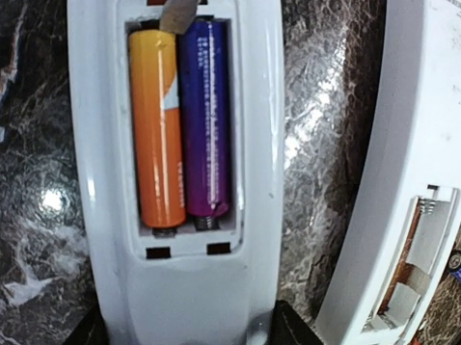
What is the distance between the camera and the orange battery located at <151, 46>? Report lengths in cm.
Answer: 6.5 centimeters
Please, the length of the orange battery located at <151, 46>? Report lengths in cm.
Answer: 4.2 centimeters
